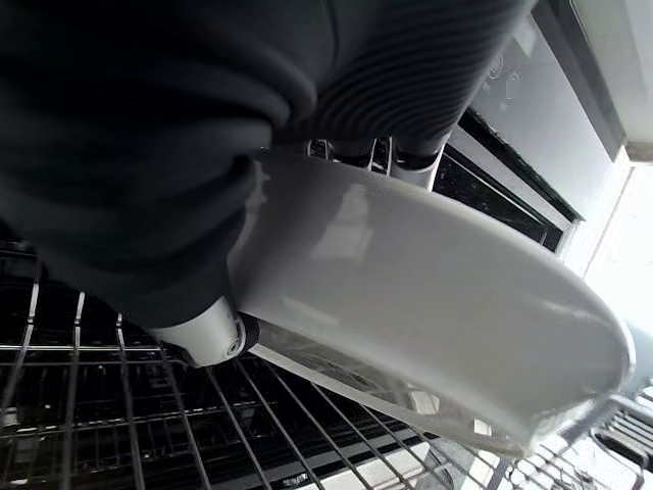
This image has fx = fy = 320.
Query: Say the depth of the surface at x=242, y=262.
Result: 9.7 cm
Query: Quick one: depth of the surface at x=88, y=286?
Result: 6.6 cm
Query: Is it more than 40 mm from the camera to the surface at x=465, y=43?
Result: yes
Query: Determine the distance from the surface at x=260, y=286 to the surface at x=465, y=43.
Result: 7.6 cm
